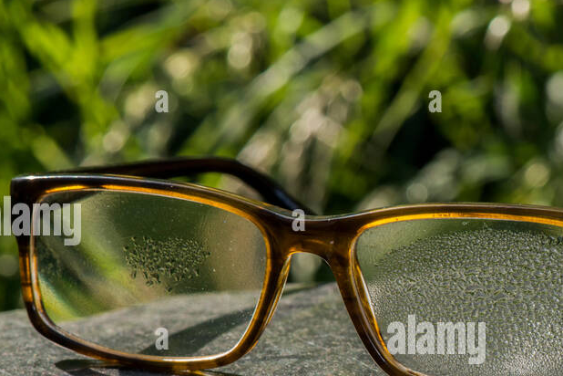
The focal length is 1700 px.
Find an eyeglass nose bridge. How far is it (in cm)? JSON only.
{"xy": [313, 237], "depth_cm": 34.1}
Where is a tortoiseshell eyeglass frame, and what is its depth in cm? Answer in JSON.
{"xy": [342, 235], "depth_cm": 33.8}
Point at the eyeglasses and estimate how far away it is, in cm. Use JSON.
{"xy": [384, 276], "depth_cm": 33.7}
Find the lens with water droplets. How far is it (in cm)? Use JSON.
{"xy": [502, 299], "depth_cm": 32.5}
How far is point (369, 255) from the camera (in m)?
0.34
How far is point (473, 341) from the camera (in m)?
0.33
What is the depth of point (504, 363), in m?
0.33
